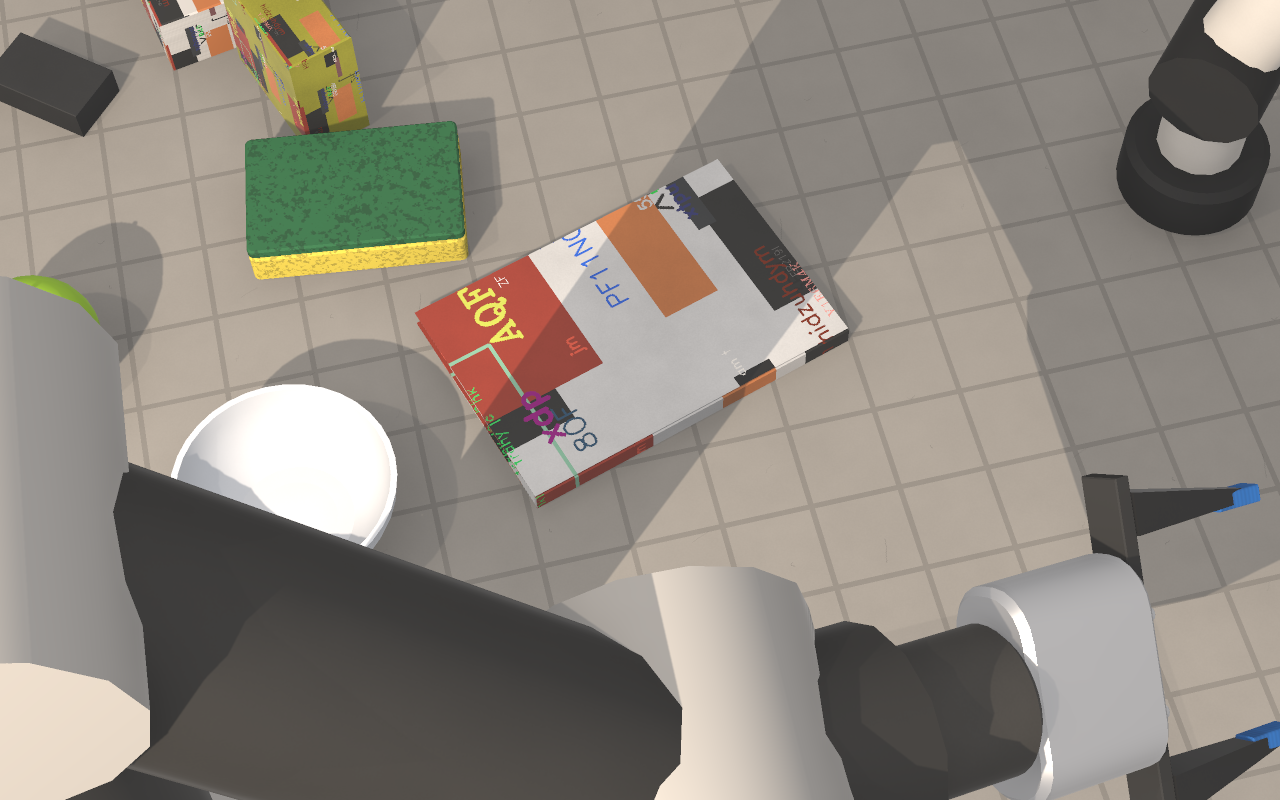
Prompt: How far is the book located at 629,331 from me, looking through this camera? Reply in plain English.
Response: The depth is 1.064 m.

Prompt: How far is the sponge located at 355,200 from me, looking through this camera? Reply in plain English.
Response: The depth is 1.087 m.

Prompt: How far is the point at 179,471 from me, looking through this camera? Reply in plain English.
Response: The depth is 0.996 m.

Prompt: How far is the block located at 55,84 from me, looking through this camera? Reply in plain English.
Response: The depth is 1.138 m.

